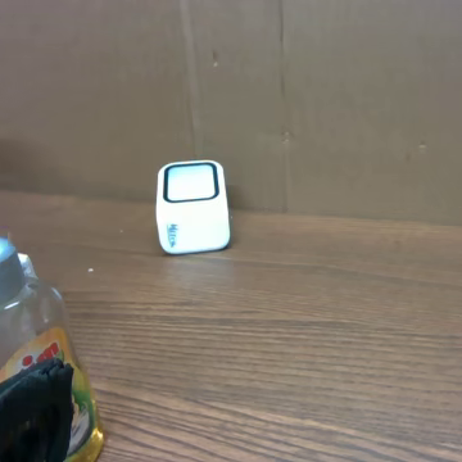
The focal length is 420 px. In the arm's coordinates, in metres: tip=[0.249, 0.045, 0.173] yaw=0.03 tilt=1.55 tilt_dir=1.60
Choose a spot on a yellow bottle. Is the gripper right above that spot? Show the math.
Yellow bottle: pixel (5, 335)
Going straight down, the gripper lands: below the picture
Error right in the picture ≈ -0.151 m
Error up in the picture ≈ 0.099 m
Picture right, in the arm's axes = (cos(yaw), sin(yaw)) = (cos(0.03), sin(0.03)) = (1.000, 0.030)
Picture up, in the arm's axes = (-sin(yaw), cos(yaw)) = (-0.030, 1.000)
Move = error right · picture right + error up · picture up = -0.151 · (1.000, 0.030) + 0.099 · (-0.030, 1.000) = (-0.154, 0.094) m
Target = tip + move = (0.249, 0.045) + (-0.154, 0.094) = (0.095, 0.139) m
Distance to move = √((-0.154)² + 0.094²) = 0.180 m
Lined up (within 0.02 m)? 0.180 ≥ 0.02, so no
